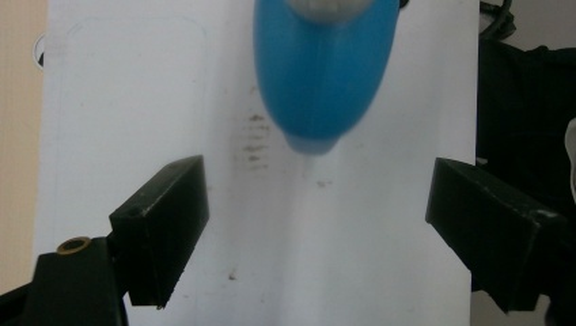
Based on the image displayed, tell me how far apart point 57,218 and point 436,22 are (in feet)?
1.610

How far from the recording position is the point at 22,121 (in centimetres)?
37.8

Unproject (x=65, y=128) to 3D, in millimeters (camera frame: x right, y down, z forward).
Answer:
(-268, -42, 352)

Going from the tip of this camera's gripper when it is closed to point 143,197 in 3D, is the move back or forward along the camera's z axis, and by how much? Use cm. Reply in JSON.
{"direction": "back", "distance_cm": 3.8}

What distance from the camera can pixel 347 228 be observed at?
320mm

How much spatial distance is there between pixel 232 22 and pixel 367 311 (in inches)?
14.02

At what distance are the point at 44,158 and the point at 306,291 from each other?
0.348 meters

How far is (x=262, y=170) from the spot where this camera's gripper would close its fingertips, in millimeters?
220

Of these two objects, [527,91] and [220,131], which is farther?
[527,91]

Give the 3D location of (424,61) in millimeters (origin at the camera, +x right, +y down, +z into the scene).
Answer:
(149, -111, 320)

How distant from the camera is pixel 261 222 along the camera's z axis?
328mm

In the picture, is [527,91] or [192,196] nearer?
[192,196]

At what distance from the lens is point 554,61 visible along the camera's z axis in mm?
405

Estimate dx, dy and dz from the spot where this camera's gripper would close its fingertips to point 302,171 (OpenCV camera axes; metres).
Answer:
(0.006, 0.002, 0.213)

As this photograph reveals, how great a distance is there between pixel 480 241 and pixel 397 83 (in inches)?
10.81

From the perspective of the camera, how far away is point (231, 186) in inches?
13.09

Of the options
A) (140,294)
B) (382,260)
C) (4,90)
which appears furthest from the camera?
(4,90)

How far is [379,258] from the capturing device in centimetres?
31.7

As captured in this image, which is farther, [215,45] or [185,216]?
[215,45]

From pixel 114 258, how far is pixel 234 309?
11.58 inches

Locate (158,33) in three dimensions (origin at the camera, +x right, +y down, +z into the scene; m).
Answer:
(-0.153, -0.153, 0.346)

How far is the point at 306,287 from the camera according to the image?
0.321 m

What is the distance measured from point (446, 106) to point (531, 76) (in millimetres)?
200

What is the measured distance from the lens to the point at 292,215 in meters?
0.325

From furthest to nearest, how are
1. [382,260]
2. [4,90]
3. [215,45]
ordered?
[4,90], [215,45], [382,260]

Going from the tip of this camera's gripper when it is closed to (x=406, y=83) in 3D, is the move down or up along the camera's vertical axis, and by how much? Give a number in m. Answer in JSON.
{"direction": "up", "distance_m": 0.095}

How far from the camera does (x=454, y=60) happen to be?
1.043 ft
